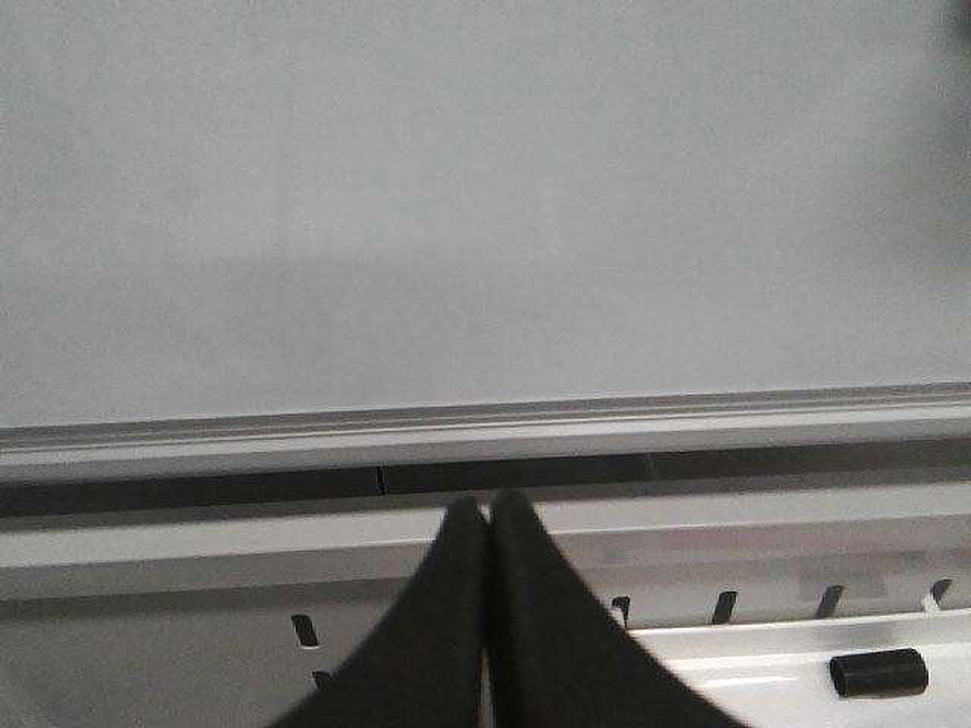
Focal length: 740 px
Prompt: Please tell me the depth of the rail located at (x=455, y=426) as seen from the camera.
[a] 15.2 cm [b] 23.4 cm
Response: [b]

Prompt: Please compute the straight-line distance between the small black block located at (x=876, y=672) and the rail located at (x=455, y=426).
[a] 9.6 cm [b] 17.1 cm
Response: [b]

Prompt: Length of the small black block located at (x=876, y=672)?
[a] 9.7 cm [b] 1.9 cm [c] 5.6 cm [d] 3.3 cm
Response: [d]

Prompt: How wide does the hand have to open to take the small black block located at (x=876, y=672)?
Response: 1.6 cm

